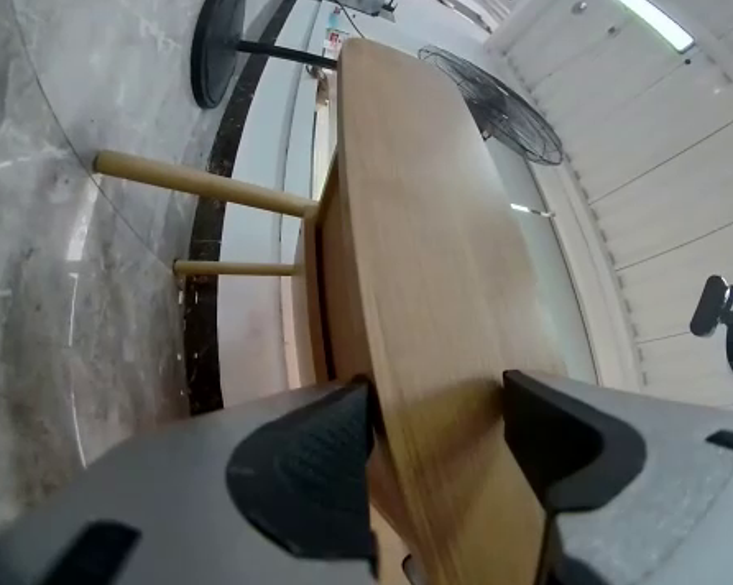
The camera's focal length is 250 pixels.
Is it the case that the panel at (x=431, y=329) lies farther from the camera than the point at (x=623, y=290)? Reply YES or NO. NO
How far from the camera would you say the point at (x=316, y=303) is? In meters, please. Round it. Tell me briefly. The distance from the camera to the point at (x=316, y=303) is 0.34 m.
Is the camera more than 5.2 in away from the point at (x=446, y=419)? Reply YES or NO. NO
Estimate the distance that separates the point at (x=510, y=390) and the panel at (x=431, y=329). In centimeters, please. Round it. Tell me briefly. Between the point at (x=510, y=390) and the panel at (x=431, y=329), the distance is 4 cm.
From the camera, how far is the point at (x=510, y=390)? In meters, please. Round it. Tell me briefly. The point at (x=510, y=390) appears at a camera distance of 0.08 m.
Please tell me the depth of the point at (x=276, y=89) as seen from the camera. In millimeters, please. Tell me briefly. From the viewpoint of this photo, the point at (x=276, y=89) is 982 mm away.
